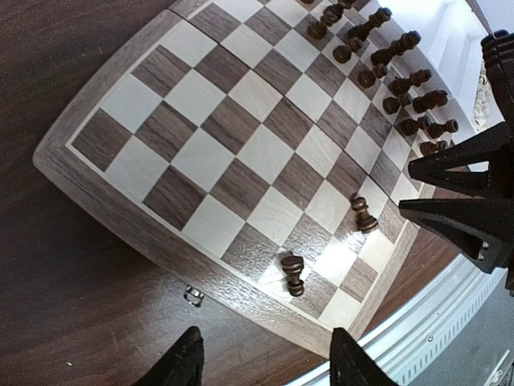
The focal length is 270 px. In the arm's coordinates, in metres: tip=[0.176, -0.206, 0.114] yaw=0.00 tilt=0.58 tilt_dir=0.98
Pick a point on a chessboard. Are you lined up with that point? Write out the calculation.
Chessboard: pixel (222, 144)
Spot straight below the gripper: (224, 287)
Offset right in the picture ≈ -0.003 m
Offset up in the picture ≈ 0.093 m
Picture right, in the arm's axes = (cos(yaw), sin(yaw)) = (cos(0.00), sin(0.00)) = (1.000, 0.000)
Picture up, in the arm's axes = (-sin(yaw), cos(yaw)) = (0.000, 1.000)
Move = offset right · picture right + offset up · picture up = -0.003 · (1.000, 0.000) + 0.093 · (0.000, 1.000) = (-0.003, 0.093) m
New position = tip + move = (0.176, -0.206) + (-0.003, 0.093) = (0.173, -0.113) m
Distance to move = √((-0.003)² + 0.093²) = 0.093 m
Lined up (within 0.02 m)? 0.093 ≥ 0.02, so no
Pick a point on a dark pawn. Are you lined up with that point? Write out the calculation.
Dark pawn: pixel (366, 76)
Spot straight below the gripper: (224, 287)
Offset right in the picture ≈ 0.113 m
Offset up in the picture ≈ 0.163 m
Picture right, in the arm's axes = (cos(yaw), sin(yaw)) = (cos(0.00), sin(0.00)) = (1.000, 0.000)
Picture up, in the arm's axes = (-sin(yaw), cos(yaw)) = (0.000, 1.000)
Move = offset right · picture right + offset up · picture up = 0.113 · (1.000, 0.000) + 0.163 · (0.000, 1.000) = (0.113, 0.163) m
New position = tip + move = (0.176, -0.206) + (0.113, 0.163) = (0.289, -0.043) m
Distance to move = √(0.113² + 0.163²) = 0.198 m
Lined up (within 0.02 m)? 0.198 ≥ 0.02, so no
